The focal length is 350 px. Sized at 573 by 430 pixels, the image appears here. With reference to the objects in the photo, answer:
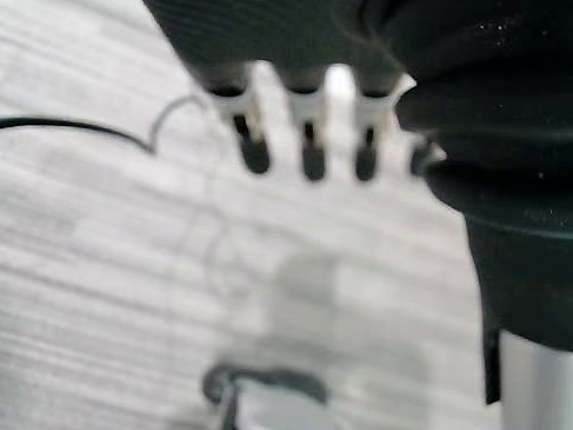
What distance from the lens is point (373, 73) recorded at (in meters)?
0.122

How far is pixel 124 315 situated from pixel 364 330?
367 mm

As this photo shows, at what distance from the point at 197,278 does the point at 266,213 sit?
15.1 cm

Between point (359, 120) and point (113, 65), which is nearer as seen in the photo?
point (359, 120)

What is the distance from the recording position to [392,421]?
0.536 metres

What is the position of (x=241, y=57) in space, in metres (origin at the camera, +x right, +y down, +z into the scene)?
(-0.012, -0.045, 0.109)

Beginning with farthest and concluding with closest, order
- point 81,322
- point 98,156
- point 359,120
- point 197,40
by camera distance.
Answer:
point 98,156 > point 81,322 > point 359,120 > point 197,40

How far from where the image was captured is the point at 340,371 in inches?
21.53

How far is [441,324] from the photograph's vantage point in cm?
59.3

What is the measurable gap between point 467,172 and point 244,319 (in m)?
0.522

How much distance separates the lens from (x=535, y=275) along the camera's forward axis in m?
0.058

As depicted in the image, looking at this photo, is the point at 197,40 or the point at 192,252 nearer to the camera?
the point at 197,40

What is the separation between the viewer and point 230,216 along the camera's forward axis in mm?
594

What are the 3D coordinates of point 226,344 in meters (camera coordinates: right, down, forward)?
(-0.090, 0.197, 0.537)

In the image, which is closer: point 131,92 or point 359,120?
point 359,120

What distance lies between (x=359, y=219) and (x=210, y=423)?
15.62 inches

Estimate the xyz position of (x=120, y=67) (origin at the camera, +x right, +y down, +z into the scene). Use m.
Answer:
(-0.265, -0.235, 0.638)

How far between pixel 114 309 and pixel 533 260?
1.866 feet

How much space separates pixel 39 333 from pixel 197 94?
1.406 ft

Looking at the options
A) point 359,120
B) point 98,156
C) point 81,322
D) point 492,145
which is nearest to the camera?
point 492,145

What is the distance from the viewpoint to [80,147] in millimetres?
591

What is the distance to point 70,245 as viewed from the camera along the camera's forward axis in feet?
1.799

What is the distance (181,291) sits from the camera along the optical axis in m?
0.550
